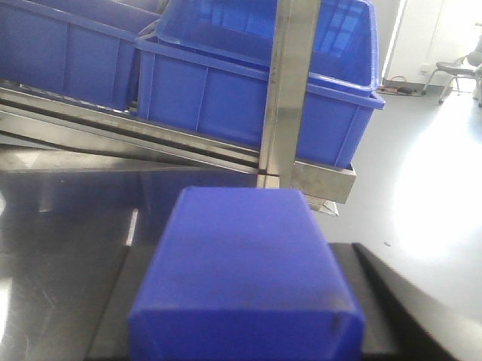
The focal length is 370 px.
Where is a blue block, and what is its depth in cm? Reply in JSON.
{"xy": [245, 283], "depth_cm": 7.3}
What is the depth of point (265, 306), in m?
0.067
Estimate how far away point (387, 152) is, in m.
2.646
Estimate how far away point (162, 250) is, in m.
0.084
